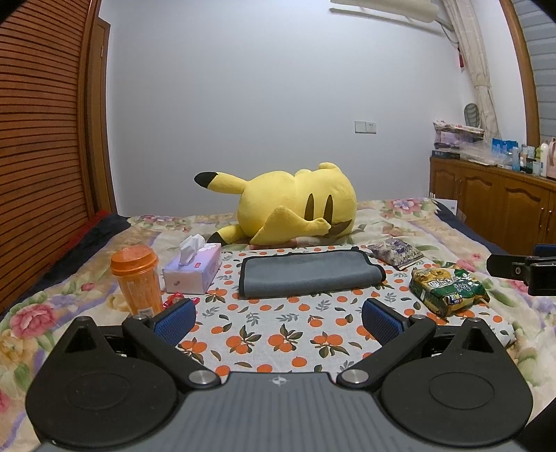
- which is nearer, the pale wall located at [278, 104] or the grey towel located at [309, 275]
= grey towel
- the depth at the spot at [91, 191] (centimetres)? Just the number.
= 80.7
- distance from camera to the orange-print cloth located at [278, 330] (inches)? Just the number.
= 15.7
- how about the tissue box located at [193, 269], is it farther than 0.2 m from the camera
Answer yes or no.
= Yes
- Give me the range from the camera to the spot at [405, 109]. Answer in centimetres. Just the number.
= 166.7
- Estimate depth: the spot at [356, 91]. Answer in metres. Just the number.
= 1.623
